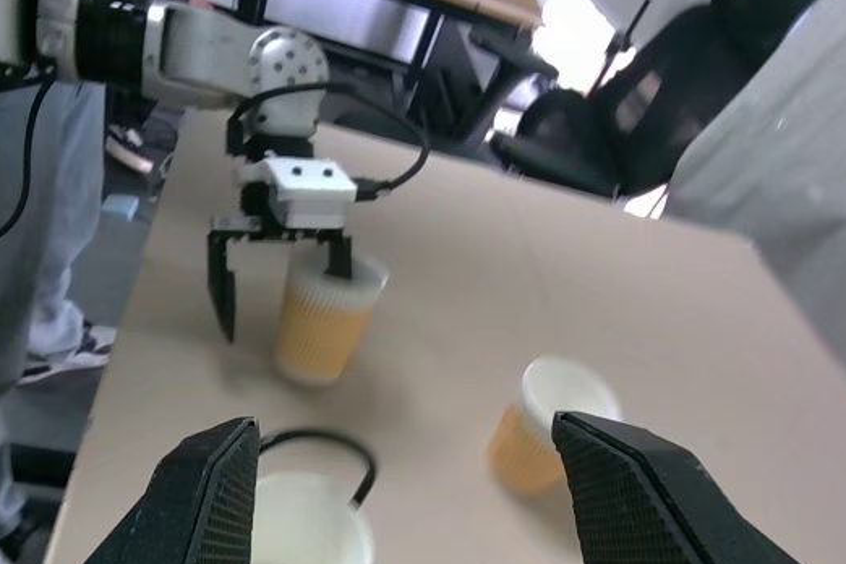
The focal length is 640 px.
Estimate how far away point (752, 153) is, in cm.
101.8
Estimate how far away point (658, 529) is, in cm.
7.2
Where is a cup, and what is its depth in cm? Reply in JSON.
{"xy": [553, 383], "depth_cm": 44.3}
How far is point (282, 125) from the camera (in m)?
0.410
